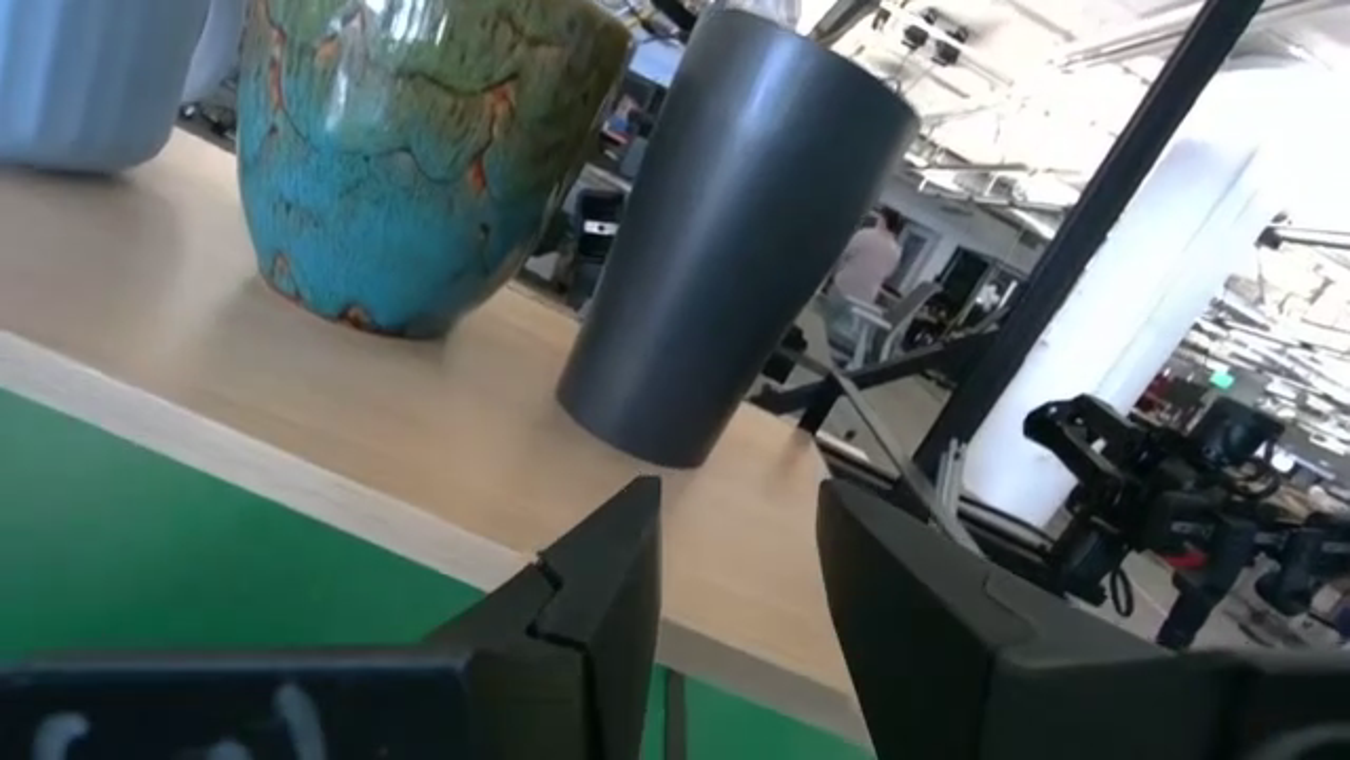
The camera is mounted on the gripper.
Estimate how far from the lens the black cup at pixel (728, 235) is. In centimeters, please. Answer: 20.5 centimeters
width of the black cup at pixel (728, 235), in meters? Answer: 0.066 meters
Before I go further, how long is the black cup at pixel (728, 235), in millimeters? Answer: 138 millimeters
